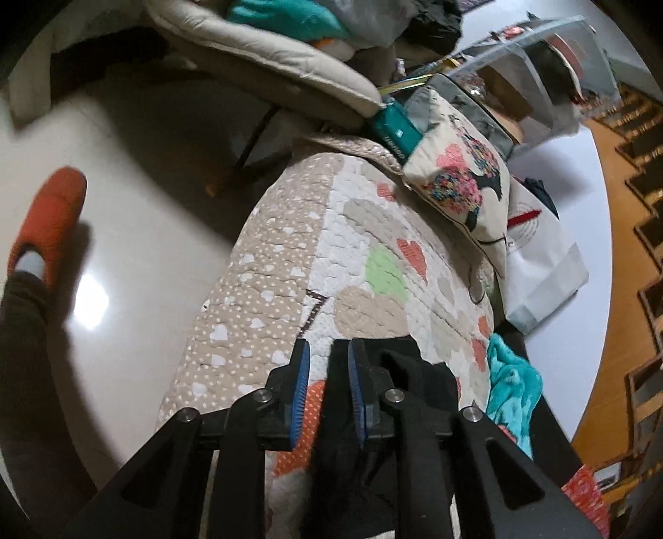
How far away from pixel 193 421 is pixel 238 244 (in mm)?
250

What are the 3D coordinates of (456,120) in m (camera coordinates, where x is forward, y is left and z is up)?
(0.469, -0.299, 0.377)

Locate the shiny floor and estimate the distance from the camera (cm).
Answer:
[136, 232], 43.0 cm

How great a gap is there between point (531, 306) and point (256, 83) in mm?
877

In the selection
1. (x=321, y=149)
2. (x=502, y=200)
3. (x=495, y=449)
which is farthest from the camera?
(x=502, y=200)

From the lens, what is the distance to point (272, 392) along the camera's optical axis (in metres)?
0.077

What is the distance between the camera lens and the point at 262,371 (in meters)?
0.198

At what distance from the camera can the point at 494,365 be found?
1.735 ft

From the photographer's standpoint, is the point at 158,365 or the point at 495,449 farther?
the point at 158,365

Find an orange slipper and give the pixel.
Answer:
(50, 220)

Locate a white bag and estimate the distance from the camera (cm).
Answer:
(542, 258), 55.4 cm

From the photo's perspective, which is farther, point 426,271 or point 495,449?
point 426,271

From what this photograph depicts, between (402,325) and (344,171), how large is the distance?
0.857ft

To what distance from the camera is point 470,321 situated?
0.534m

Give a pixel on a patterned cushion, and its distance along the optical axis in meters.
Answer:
(459, 182), 0.427 meters

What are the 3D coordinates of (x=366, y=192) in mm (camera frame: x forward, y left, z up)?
(401, -57, 142)

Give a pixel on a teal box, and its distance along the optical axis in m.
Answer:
(393, 128), 0.453 m

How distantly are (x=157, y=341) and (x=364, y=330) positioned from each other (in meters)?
0.400

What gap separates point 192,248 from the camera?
1.704 ft

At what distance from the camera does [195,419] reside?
0.063 meters

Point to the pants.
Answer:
(418, 372)

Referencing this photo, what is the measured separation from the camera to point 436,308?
1.420 feet

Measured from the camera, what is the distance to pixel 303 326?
23.4 cm
